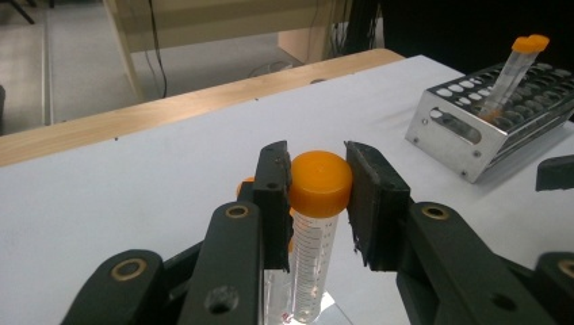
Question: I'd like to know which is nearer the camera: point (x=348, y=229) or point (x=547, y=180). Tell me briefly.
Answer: It looks like point (x=547, y=180) is nearer.

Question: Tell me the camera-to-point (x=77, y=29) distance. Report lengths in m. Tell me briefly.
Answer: The depth is 2.435 meters.

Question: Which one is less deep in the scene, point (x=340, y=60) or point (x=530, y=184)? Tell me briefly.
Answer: Point (x=530, y=184) is nearer the lens.

